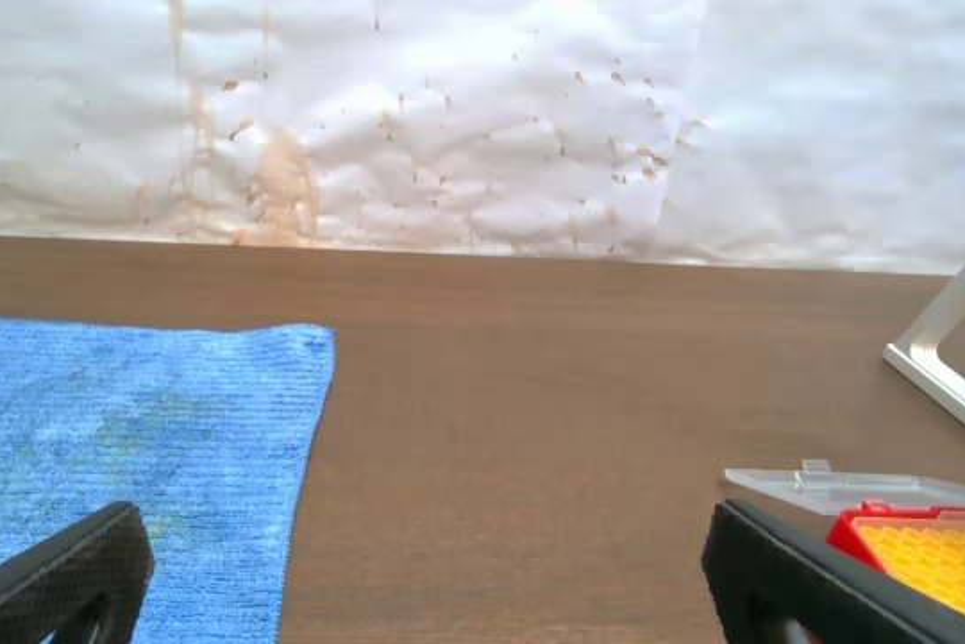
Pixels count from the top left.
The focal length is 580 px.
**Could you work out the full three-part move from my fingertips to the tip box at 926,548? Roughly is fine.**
Right 0.23 m, down 0.14 m and forward 0.13 m

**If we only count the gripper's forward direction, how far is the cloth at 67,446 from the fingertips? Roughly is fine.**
Roughly 0.19 m

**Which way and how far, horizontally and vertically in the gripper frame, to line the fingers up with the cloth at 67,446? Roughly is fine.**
Left 0.22 m and down 0.14 m

